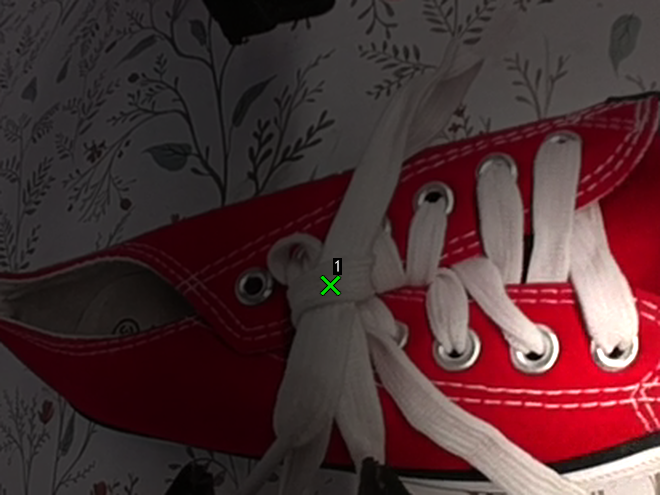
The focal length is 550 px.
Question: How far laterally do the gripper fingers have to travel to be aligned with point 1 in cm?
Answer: 0.9 centimetres right

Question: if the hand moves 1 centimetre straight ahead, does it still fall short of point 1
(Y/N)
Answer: Y

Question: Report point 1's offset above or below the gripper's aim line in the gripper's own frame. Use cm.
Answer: 2.8 centimetres up

